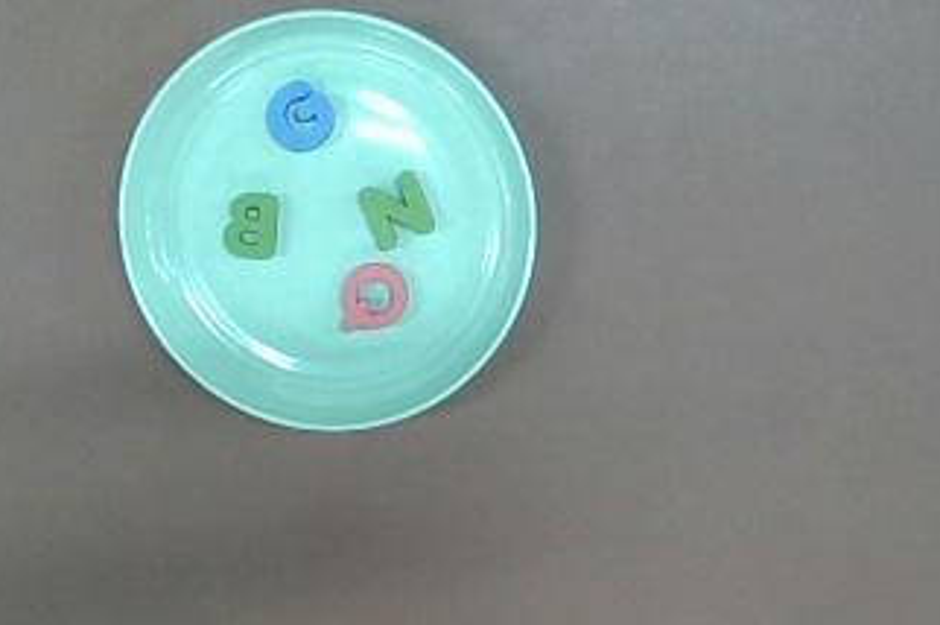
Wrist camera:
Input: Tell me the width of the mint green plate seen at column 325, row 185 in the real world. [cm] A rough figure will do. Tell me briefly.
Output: 20 centimetres or so.
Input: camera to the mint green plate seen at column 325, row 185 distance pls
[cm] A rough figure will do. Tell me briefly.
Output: About 55 centimetres.
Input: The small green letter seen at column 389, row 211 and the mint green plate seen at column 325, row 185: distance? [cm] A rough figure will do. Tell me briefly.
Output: Somewhere around 3 centimetres.
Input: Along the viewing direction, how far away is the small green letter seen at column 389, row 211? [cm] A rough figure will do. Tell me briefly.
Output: Close to 56 centimetres.
